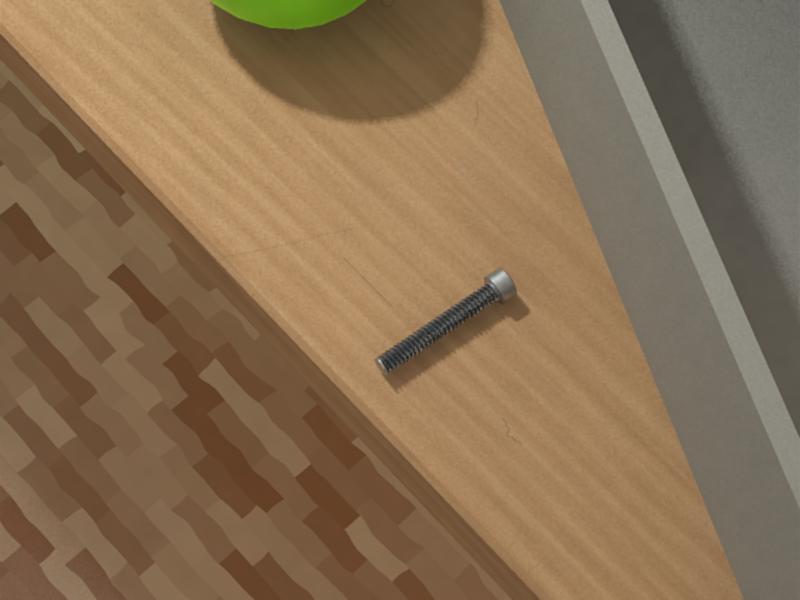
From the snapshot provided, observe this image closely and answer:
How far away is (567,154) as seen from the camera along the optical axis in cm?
50.0

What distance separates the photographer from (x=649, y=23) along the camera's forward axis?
52.1cm

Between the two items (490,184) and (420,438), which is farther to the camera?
(490,184)

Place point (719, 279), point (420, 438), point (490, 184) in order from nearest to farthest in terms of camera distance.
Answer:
point (719, 279) < point (420, 438) < point (490, 184)

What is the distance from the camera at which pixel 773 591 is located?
424mm

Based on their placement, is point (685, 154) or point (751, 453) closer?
point (751, 453)

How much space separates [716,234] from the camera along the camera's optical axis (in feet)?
1.616

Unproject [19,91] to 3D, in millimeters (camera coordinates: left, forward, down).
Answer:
(289, 1330, -159)

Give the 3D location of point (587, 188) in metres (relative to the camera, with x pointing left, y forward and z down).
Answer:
(-0.052, 0.489, -0.031)

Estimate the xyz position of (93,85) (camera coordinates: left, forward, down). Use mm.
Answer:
(91, 518, -63)

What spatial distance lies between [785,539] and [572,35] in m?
0.143

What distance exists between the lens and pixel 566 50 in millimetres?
468

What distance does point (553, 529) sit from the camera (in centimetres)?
46.1

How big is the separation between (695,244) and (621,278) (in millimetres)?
70

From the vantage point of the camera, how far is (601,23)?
437mm

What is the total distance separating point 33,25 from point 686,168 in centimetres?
19.9

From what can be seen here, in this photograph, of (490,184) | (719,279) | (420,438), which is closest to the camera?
(719,279)

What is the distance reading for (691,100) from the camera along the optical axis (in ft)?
1.674

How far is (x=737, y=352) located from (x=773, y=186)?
11.2 cm

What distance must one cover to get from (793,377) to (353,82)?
6.05 inches

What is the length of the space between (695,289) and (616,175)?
5.2cm

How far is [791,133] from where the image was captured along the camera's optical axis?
1.658 ft

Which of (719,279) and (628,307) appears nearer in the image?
(719,279)
